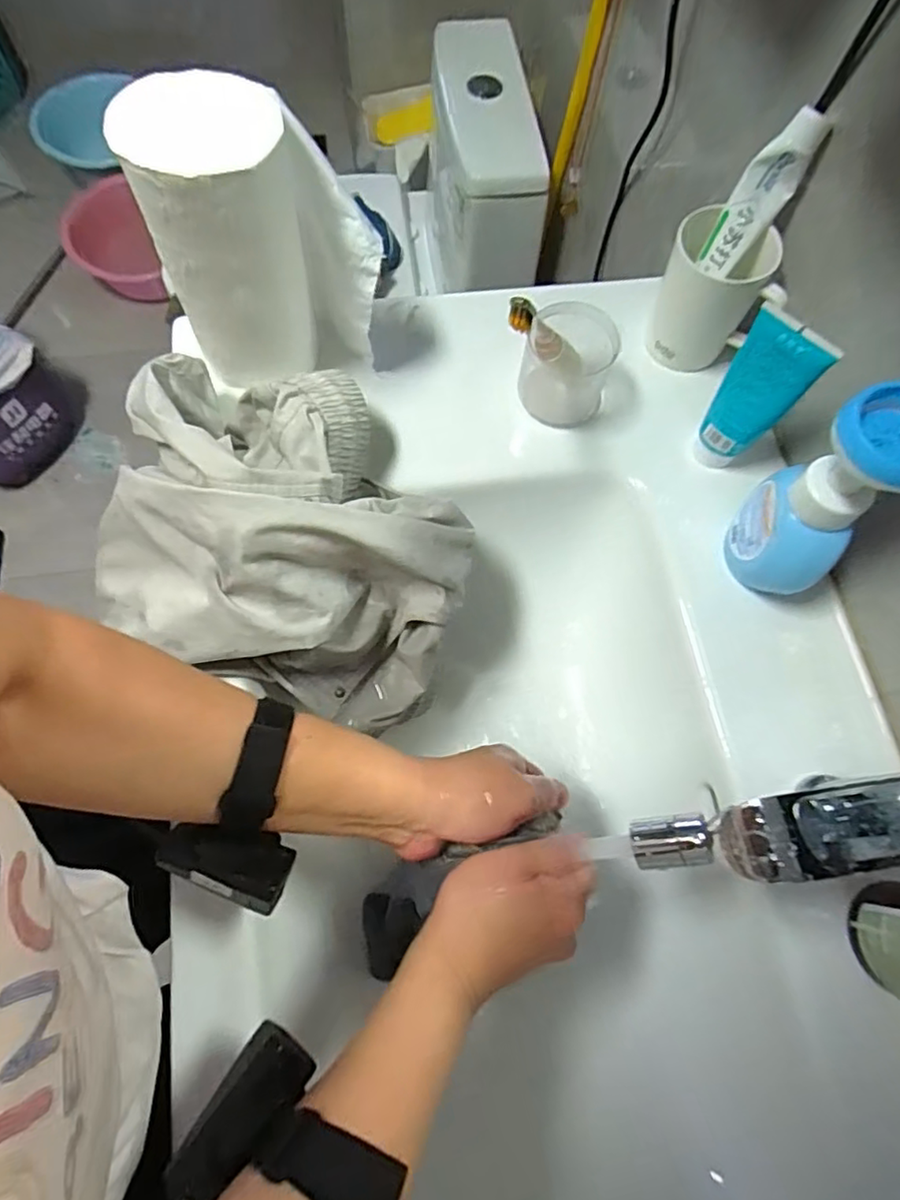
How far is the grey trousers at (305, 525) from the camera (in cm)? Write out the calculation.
Endpoints: (119, 472), (464, 591)
True size: about 27.0 cm
Size in the image = sqrt((464 - 119)^2 + (591 - 472)^2) = 365 px
Focal length: about 620 px
Distance from the camera = focal length * true size / size in the image = 620 * 27.0 / 365 = 45.9 cm
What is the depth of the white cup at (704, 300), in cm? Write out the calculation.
Endpoints: (721, 205), (658, 364)
True size: about 14.6 cm
Size in the image = sqrt((721 - 658)^2 + (364 - 205)^2) = 171 px
Distance from the camera = focal length * true size / size in the image = 620 * 14.6 / 171 = 52.9 cm
